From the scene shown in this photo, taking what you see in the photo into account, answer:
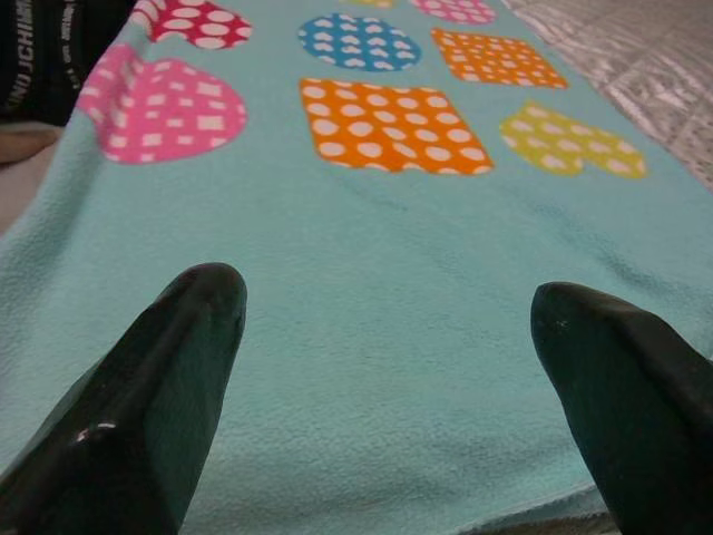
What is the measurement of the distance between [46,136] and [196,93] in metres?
0.723

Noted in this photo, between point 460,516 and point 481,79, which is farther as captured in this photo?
point 481,79

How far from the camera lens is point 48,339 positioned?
18.9cm

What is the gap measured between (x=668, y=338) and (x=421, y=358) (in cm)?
14.9

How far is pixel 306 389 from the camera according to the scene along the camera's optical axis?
0.192m

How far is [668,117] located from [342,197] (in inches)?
16.46

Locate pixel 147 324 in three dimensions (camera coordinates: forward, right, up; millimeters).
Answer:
(71, -34, -9)

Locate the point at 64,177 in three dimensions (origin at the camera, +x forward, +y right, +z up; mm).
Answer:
(242, -160, 47)

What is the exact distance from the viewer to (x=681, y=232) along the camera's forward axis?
1.085 ft

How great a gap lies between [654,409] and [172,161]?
28.7cm

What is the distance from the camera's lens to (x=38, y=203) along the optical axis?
21.9 cm

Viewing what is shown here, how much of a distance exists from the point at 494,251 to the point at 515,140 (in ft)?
0.492

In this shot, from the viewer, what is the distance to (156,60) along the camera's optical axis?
36.9cm

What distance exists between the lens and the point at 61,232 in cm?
22.5

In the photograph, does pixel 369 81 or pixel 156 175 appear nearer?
pixel 156 175

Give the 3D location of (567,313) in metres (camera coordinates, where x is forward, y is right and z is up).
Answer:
(0.088, 0.040, -0.009)

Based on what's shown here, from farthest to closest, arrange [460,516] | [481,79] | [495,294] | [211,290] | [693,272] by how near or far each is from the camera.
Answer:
1. [481,79]
2. [693,272]
3. [495,294]
4. [460,516]
5. [211,290]

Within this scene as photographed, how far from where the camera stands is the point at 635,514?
0.227 feet

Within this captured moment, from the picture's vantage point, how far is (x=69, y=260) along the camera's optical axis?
0.712 feet

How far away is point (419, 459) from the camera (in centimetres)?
18.1

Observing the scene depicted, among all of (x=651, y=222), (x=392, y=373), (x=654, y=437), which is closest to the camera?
(x=654, y=437)

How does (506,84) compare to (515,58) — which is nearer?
(506,84)

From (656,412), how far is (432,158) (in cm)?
29.7
